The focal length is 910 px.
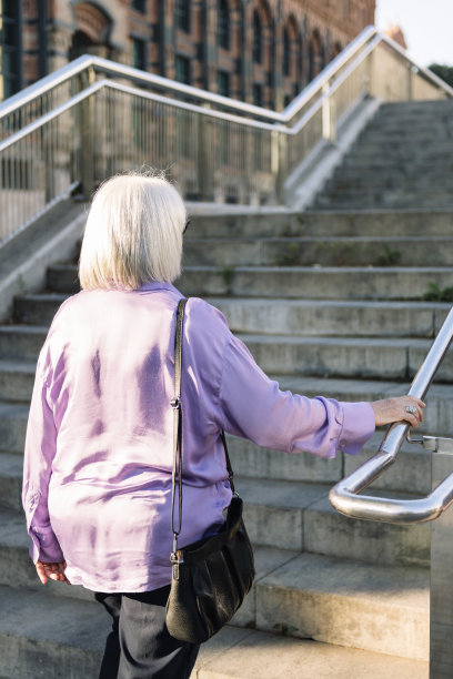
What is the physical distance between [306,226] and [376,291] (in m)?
1.48

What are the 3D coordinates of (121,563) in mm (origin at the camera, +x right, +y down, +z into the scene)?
(-262, 558, 2266)

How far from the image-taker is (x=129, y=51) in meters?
22.1

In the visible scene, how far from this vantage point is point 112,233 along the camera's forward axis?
224 centimetres

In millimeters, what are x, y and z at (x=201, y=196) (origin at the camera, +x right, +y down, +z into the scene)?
(-256, -1460, 9305)

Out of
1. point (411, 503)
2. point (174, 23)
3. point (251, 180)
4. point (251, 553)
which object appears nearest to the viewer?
point (411, 503)

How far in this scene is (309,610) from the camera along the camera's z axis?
3.53 meters

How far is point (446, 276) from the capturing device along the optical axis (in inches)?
237

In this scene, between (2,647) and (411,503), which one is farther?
(2,647)

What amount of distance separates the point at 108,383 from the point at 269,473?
241 cm

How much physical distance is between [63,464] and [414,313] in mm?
3674

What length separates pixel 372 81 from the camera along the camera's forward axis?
13.8 m

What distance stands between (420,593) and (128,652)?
4.86 ft

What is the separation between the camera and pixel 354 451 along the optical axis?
238 centimetres

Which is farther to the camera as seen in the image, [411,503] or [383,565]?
[383,565]

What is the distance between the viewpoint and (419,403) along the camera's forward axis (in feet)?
8.24

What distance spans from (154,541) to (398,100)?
13968 mm

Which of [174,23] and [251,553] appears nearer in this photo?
[251,553]

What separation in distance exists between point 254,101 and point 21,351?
25.9 m

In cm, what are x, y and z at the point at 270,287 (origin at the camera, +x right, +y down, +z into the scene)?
(32, -38, 661)

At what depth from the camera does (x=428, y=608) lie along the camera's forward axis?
3309 millimetres

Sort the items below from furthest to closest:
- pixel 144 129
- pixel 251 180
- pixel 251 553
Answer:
pixel 251 180
pixel 144 129
pixel 251 553

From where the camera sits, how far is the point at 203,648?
11.3ft
